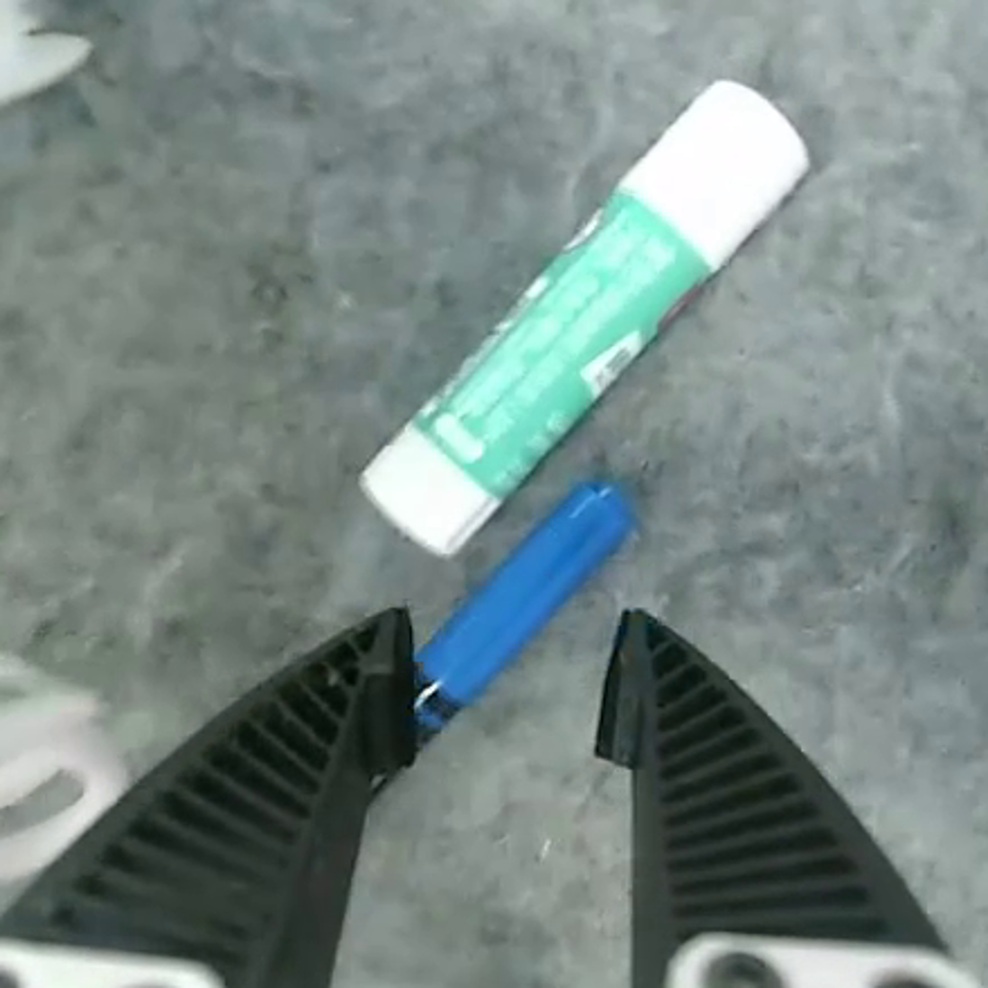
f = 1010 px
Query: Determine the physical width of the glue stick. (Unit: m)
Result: 0.019 metres
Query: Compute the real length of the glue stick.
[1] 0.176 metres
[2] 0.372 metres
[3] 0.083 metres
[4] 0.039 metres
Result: 3
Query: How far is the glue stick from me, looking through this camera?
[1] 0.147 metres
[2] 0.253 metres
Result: 1
